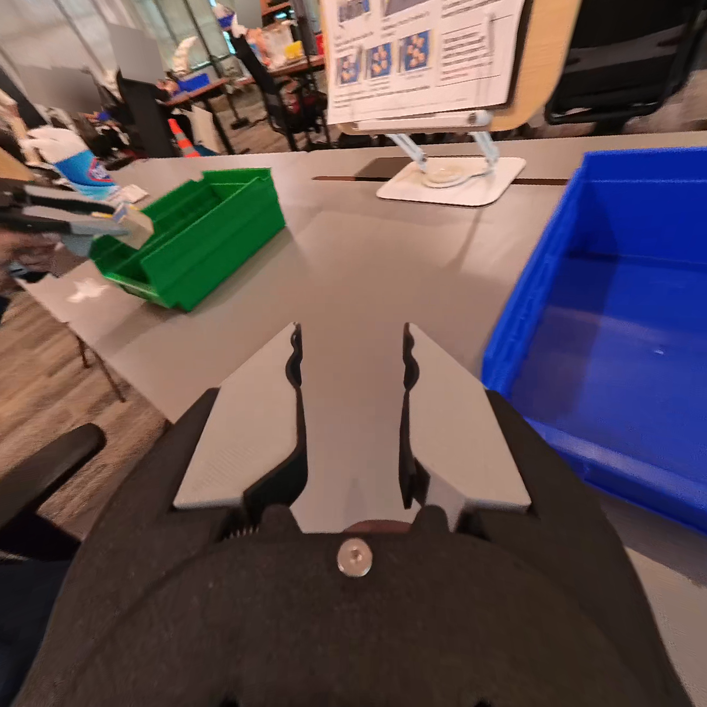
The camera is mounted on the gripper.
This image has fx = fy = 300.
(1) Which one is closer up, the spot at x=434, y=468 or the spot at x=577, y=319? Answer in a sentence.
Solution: Between the spot at x=434, y=468 and the spot at x=577, y=319, the one closer to the camera is the spot at x=434, y=468.
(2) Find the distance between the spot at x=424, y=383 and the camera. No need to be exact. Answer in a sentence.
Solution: The spot at x=424, y=383 appears at a camera distance of 9 centimetres.
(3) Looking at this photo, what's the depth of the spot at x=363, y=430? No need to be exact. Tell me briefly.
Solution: The spot at x=363, y=430 sits 28 centimetres from the camera.
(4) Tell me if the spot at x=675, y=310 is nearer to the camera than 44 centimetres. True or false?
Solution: True.
